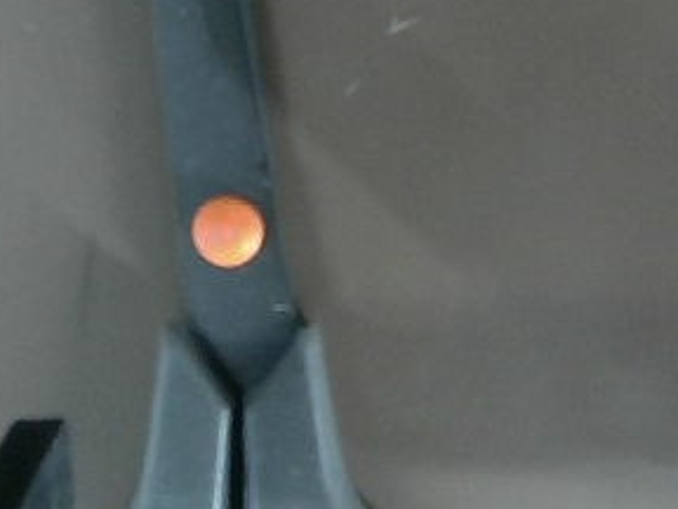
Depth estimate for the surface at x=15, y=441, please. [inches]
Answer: Roughly 5.1 in.
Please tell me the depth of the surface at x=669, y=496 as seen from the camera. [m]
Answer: Roughly 0.154 m.
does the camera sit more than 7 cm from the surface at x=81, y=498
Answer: Yes.
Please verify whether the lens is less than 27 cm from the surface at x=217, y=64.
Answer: Yes.
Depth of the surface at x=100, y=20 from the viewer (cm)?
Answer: Roughly 14.6 cm.
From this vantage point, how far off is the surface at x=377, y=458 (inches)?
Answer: Roughly 6.2 in.
